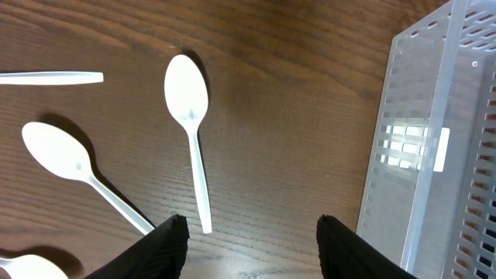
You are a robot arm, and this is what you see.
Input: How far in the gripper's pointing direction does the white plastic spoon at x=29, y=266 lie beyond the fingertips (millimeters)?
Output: 88 millimeters.
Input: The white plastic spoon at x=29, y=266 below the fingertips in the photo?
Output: Yes.
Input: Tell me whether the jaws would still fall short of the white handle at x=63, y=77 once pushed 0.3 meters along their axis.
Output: No.
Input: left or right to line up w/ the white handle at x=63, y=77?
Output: Left.
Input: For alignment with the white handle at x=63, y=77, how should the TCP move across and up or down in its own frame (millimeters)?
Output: 169 millimeters left and 24 millimeters up.
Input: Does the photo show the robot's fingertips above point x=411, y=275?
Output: Yes.
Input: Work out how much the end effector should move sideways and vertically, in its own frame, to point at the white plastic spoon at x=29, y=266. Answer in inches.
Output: 8.2 inches left and 5.5 inches down.
